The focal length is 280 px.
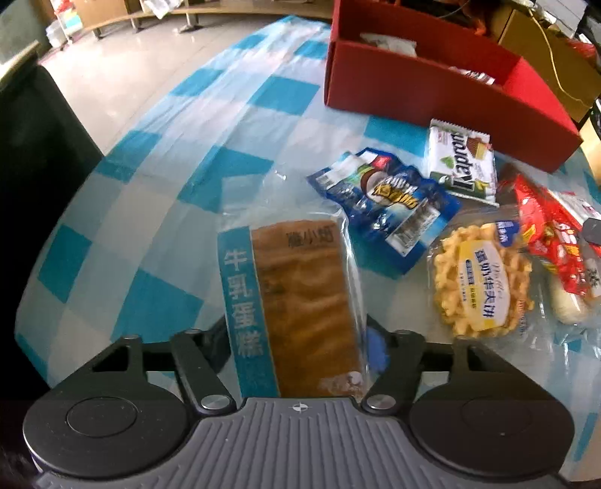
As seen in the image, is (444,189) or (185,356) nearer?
(185,356)

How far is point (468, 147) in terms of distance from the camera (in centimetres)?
19.0

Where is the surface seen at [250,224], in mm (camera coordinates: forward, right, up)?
(135, -24, 15)

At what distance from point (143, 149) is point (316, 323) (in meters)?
0.209

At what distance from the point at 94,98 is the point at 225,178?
3.192 feet

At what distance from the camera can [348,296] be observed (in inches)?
5.06

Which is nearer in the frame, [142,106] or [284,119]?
[284,119]

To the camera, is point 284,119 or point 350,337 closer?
point 350,337

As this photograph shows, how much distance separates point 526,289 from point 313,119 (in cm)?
21.1

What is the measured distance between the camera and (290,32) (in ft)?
0.977

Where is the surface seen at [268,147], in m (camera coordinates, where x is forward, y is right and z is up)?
(0.207, -0.024, 0.083)

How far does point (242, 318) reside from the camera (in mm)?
122

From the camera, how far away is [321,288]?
5.05 inches

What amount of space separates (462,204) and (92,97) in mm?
1140

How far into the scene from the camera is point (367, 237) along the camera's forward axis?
0.552 feet

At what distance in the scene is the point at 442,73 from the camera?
167 millimetres

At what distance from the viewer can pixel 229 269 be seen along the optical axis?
0.417ft

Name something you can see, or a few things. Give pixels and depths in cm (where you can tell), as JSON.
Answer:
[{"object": "long milk cake packet", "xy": [300, 301], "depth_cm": 12.6}, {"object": "blue coconut packet", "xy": [382, 203], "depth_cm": 17.0}, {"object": "red packet", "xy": [552, 240]}, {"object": "waffle packet", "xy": [484, 278], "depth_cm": 14.2}, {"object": "blue checked cloth", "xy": [169, 187], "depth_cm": 19.2}, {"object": "green-white wafer packet", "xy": [460, 161], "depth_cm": 18.5}]
